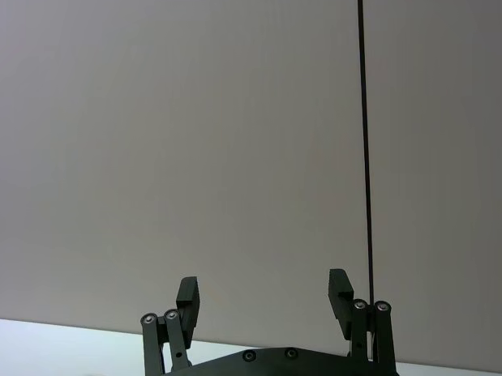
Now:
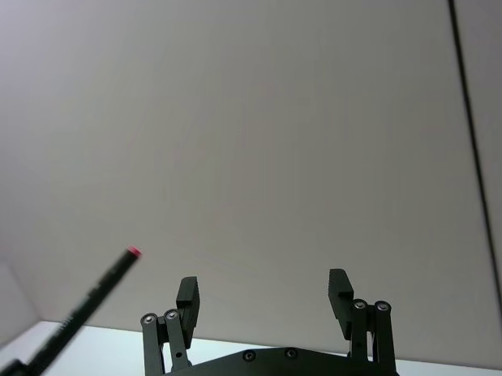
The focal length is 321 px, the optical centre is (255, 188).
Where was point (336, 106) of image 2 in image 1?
[264, 105]
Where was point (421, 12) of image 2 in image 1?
[345, 36]
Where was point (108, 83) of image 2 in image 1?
[29, 37]
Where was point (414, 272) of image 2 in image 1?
[312, 267]
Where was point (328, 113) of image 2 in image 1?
[256, 111]
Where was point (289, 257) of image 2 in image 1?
[202, 245]
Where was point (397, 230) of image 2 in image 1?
[303, 228]
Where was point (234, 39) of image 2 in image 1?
[176, 21]
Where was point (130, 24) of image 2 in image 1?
out of view
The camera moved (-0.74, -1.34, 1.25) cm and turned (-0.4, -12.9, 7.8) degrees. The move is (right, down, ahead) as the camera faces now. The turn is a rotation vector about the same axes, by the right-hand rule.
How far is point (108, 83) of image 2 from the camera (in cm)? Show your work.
In image 1: (29, 37)
Lens distortion: small
Corrected for the turn = (29, 37) rotated by (0.4, 12.9, -7.8) degrees = (108, 77)
Parallax in y = 77 - 83 = -6 px, too small to triangulate
Estimated depth ≈ 42.2 cm
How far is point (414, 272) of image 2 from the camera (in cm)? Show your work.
In image 1: (312, 267)
Lens distortion: small
Corrected for the turn = (312, 267) rotated by (0.4, 12.9, -7.8) degrees = (402, 256)
Parallax in y = 256 - 272 = -16 px
Pixels from centre = 256 - 188 = 68 px
Depth = (focal length * move down - pixels from centre * move ahead) / parallax = (321 * (-1.34) - 68 * 1.25) / (-16) = (-430.14 - 85) / (-16) = -515.14 / (-16) = 32.2 cm
